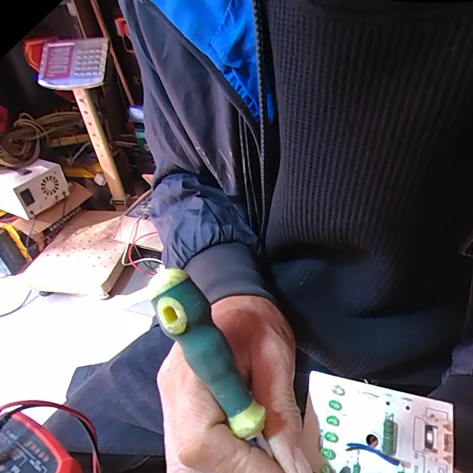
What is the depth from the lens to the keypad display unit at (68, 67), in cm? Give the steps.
Edges: (40, 63), (106, 63)
Physical size across the line of sight ~ 22.3 cm
Size in the image = 106 - 40 = 66 px
Focal length ~ 340 px
Distance from the camera = focal length * physical size / size in the image = 340 * 22.3 / 66 = 114.9 cm
